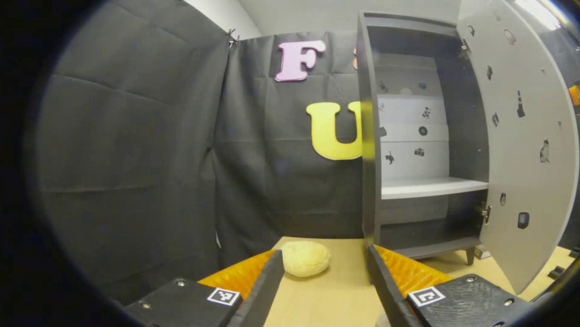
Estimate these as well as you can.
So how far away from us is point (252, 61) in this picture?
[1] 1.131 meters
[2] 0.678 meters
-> [1]
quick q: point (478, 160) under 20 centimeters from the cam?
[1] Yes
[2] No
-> [2]
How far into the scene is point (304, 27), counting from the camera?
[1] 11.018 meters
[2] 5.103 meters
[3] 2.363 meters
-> [3]
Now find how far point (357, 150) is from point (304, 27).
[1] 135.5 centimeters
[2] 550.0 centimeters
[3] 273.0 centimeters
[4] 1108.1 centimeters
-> [3]
